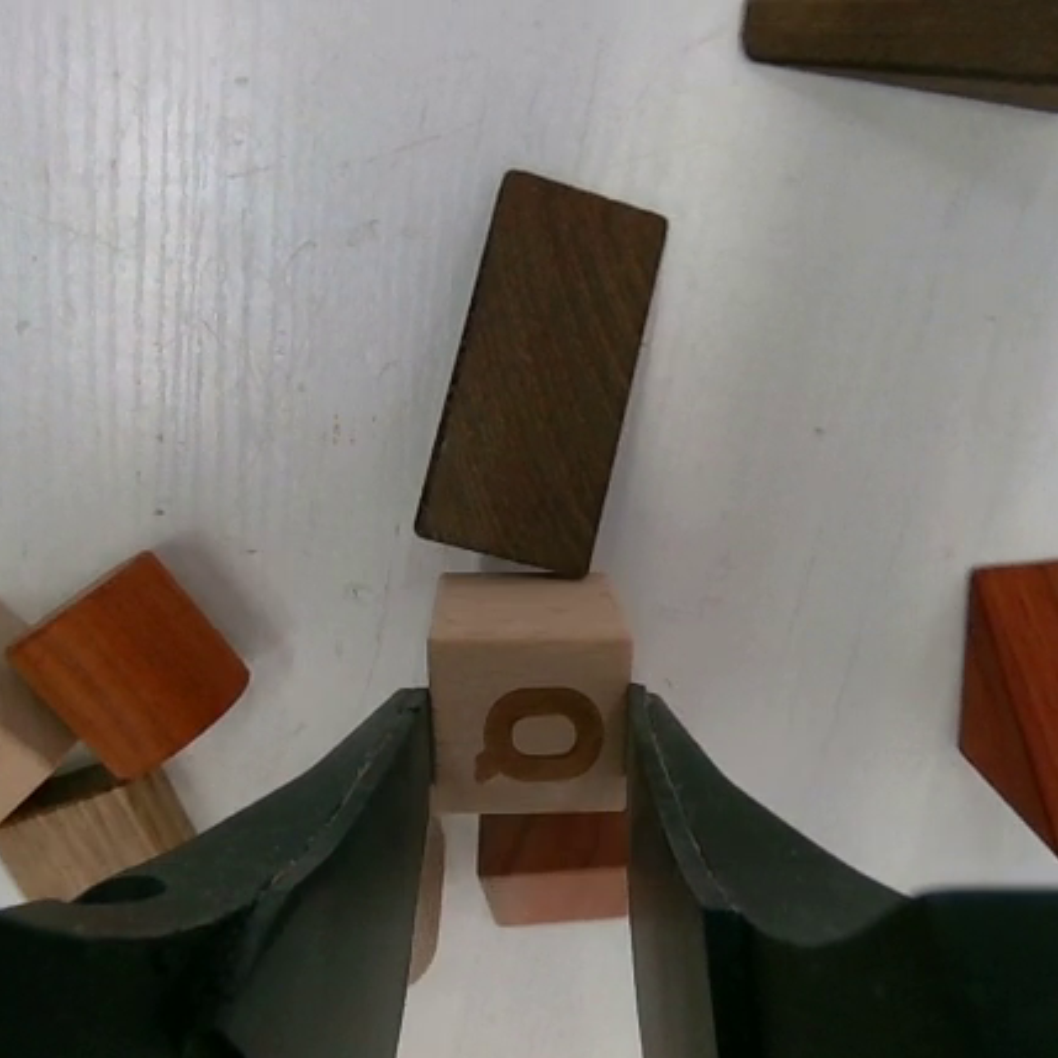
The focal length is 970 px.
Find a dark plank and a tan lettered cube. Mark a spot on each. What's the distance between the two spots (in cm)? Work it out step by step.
Dark plank: pixel (556, 324), depth ≈ 16.1 cm
Tan lettered cube: pixel (529, 652), depth ≈ 13.9 cm
Offset in the image plane ≈ 5.4 cm
Depth offset = 16.1 - 13.9 = 2.2 cm
Total distance = sqrt(offset in the image plane^2 + depth offset^2) = sqrt(5.4^2 + 2.2^2) = 5.8 cm
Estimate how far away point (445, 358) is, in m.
0.172
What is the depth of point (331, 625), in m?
0.188
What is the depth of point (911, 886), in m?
0.219
